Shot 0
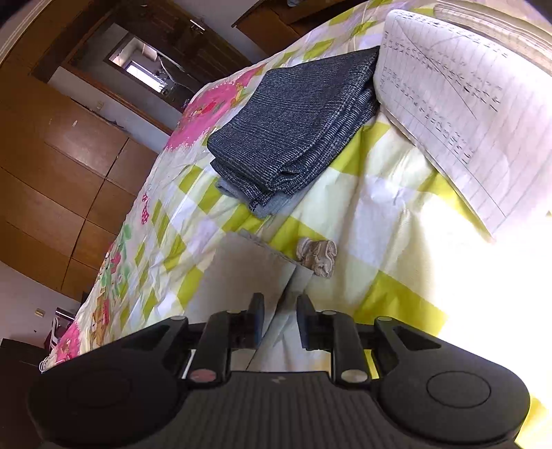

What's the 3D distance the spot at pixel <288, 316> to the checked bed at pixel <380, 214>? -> It comes to 9.8 centimetres.
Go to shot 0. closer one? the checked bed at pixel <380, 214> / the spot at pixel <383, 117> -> The checked bed at pixel <380, 214>, it seems.
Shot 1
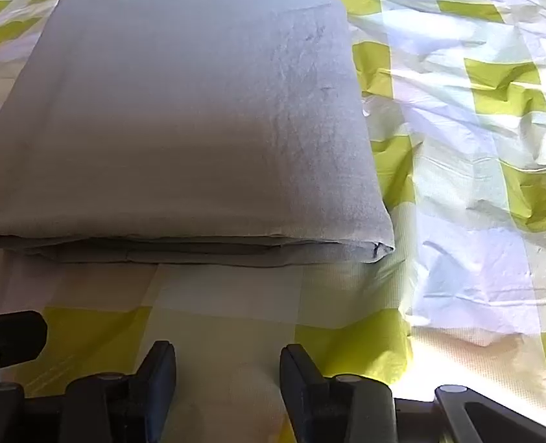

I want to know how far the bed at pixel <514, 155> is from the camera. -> About 25.7 centimetres from the camera.
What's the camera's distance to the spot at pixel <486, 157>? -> Its depth is about 25.4 centimetres.
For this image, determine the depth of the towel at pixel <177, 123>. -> Somewhere near 24.7 centimetres.
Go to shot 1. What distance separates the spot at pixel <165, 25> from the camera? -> Roughly 29.7 centimetres from the viewpoint.
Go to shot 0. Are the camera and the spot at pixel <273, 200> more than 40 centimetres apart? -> Nope
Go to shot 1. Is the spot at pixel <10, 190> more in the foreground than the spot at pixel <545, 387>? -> Nope
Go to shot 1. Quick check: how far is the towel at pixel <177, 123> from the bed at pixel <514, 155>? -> That's roughly 19.2 centimetres.
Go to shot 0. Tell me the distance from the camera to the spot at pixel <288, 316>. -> Close to 18.6 centimetres.
